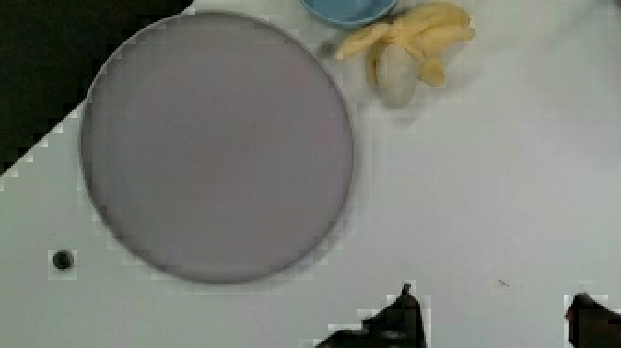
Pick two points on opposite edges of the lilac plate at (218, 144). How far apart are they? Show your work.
Actual size ≈ 24.2 cm
Edges: (80, 148), (352, 148)
Apparent size = 352 − 80 = 272 px
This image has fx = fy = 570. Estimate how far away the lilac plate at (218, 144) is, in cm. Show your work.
Distance = focal length × actual size ÷ apparent size = 570 × 24.2 ÷ 272 = 50.7 cm
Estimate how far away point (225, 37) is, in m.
0.515
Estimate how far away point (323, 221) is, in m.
0.521
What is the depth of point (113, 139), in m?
0.508
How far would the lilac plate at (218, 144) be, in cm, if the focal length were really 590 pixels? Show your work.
Distance = focal length × actual size ÷ apparent size = 590 × 24.2 ÷ 272 = 52.5 cm
